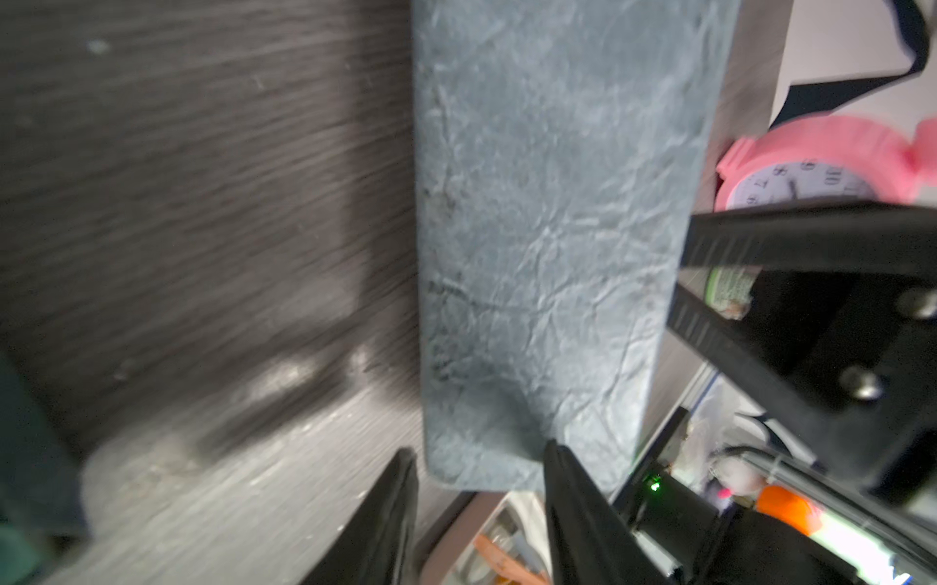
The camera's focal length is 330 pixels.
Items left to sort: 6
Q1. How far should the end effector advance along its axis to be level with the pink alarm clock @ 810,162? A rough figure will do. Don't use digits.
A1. one hundred seventy-four millimetres

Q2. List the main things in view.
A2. Grey-blue block, black gripper parts, pink clock, wood-grain surface, orange object

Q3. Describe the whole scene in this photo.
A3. A long, pale grey-blue block with a creased-looking surface sits in the middle of the view, above a dark wood-grain surface with light reflecting off it. Black gripper parts come in from the right and the bottom edge. Blurry items, including a pink clock and something bright orange, are in the background on the right.

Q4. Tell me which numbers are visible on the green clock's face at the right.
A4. The clock at the right is pink, not green, and its numbers are too blurry to read reliably.

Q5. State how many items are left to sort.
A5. 6 items

